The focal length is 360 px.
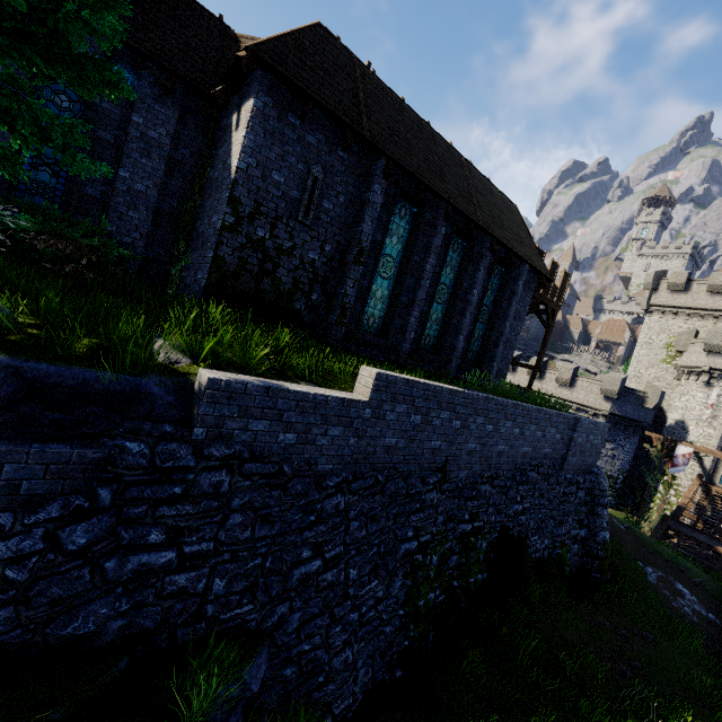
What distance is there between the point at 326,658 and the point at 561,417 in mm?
10110

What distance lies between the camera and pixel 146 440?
189 inches

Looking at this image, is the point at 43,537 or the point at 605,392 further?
the point at 605,392

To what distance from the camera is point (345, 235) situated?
1109 centimetres

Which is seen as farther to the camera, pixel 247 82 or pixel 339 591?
pixel 247 82

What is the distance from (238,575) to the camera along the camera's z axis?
564 centimetres

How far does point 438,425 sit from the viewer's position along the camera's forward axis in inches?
332

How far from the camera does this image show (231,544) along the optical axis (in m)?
5.60

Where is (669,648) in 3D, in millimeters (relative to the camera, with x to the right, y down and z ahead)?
(10376, 9656, 12141)

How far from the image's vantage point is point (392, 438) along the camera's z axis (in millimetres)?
7570

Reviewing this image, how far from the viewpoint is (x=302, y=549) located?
6.41 meters

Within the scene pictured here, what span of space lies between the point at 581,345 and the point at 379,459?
79713mm

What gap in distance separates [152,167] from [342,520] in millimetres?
10632

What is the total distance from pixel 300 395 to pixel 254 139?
6949 mm

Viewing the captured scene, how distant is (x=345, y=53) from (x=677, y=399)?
129 ft

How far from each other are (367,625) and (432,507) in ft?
9.24

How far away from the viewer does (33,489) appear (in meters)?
4.16

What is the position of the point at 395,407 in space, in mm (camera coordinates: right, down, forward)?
(709, 964, 7434)

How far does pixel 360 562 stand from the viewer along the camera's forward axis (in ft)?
23.9

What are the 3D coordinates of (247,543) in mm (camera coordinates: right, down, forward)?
(-1805, 2900, 5746)

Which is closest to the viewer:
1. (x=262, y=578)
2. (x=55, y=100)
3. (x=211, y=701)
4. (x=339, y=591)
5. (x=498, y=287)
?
(x=211, y=701)

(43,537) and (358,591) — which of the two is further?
(358,591)

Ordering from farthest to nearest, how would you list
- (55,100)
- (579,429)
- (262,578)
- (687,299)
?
(687,299) → (579,429) → (55,100) → (262,578)
